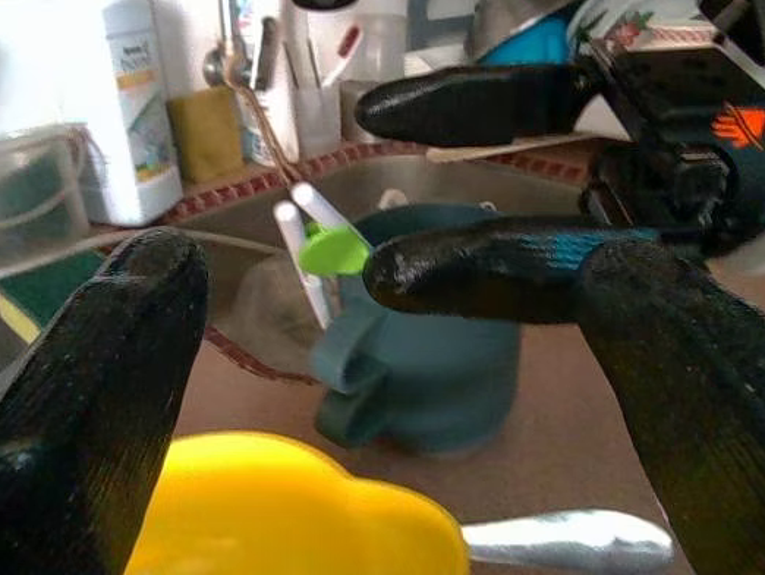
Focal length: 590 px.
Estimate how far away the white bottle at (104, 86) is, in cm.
46.7
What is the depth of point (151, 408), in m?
0.076
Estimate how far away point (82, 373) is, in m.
0.062
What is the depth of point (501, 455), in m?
0.256
